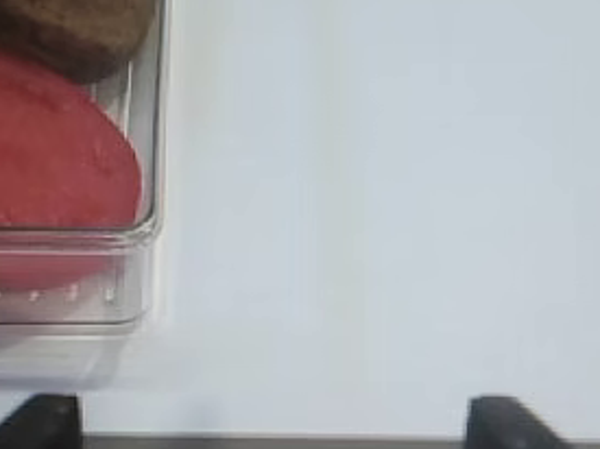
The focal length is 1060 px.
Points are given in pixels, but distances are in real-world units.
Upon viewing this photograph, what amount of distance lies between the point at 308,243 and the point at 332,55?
0.277 ft

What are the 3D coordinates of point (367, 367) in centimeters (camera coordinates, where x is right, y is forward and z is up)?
(1.9, 30.5, -4.1)

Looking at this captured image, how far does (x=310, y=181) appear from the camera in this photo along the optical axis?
34.6 centimetres

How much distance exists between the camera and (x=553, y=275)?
329mm

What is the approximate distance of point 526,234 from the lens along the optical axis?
0.338 m

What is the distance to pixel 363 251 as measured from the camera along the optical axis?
1.084ft

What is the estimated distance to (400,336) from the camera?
31.2 centimetres

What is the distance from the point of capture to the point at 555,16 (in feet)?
1.316

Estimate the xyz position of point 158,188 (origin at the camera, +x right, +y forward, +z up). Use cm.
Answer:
(-3.9, 28.9, 1.0)

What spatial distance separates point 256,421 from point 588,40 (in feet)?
0.646

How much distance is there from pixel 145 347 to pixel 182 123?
8.8 centimetres

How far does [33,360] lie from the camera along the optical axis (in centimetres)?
30.0

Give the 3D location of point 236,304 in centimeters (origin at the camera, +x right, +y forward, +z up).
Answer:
(-1.9, 31.6, -2.4)

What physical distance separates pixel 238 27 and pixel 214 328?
0.128m

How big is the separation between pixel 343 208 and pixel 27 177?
0.099m

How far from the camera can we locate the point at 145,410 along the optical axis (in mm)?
293

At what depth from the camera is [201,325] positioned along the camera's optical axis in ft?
1.019
